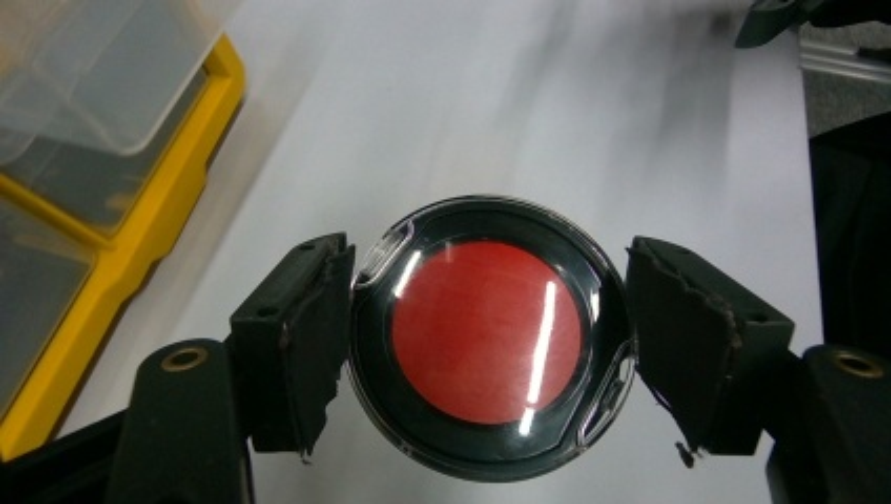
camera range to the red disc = 3.4 inches
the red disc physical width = 1.4 inches
